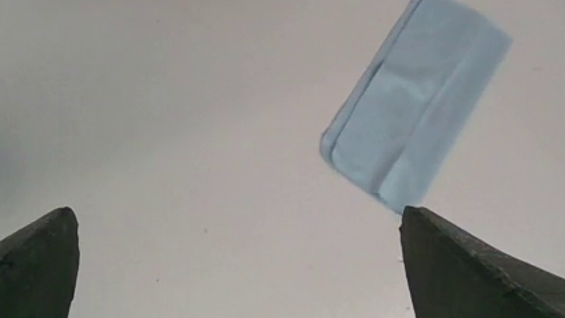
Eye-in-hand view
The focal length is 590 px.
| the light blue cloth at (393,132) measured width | 2.7 in |
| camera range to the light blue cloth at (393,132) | 13.9 in |
